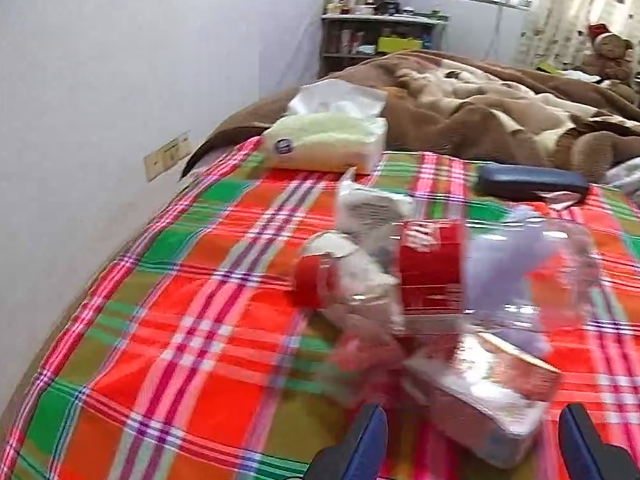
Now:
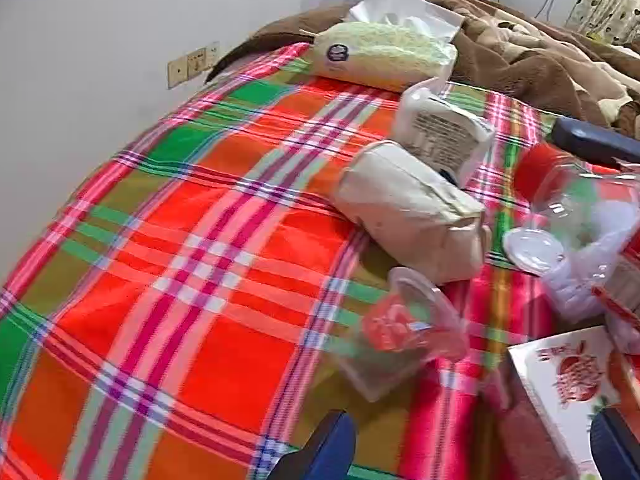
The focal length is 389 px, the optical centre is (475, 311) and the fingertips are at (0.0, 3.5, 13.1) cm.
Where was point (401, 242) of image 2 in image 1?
[336, 307]
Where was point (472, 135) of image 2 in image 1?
[398, 212]
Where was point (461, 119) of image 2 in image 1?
[386, 200]
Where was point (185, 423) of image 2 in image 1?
[192, 446]
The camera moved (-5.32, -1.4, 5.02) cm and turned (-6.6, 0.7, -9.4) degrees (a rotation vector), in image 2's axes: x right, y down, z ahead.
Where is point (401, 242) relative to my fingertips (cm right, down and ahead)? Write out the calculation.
Match in image 1: (336, 307)
Lens distortion: too large to triangulate
Depth by eye ≈ 18.6 cm
Right of the camera ≈ -3.7 cm
Down from the camera ≈ -3.4 cm
Offset = (right, down, depth) - fingertips = (-3.7, -3.4, 18.6) - (0.0, 3.5, 13.1) = (-3.7, -6.9, 5.5) cm
Would the fingertips close on that exact spot? no
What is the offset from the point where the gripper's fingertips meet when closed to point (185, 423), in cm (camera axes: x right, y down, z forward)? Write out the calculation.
Match in image 1: (192, 446)
Lens distortion: significant, but it mostly cancels in the depth
With the camera's turn undone = (192, 446) rotated by (6.6, -0.7, 9.4) degrees = (178, 352)
Disparity in y = 352 - 423 = -71 px
Pixels from centre = 352 - 311 = 41 px
Depth = (focal length × move down - pixels from centre × move ahead) / disparity = (389 × (-1.4) - 41 × 5.02) / (-71) = (-544.6 - 205.82) / (-71) = -750.42 / (-71) = 10.6 cm
Right of the camera ≈ -10.4 cm
Down from the camera ≈ 4.0 cm
Offset = (right, down, depth) - fingertips = (-10.4, 4.0, 10.6) - (0.0, 3.5, 13.1) = (-10.4, 0.5, -2.5) cm
Would the fingertips close on that exact spot? no
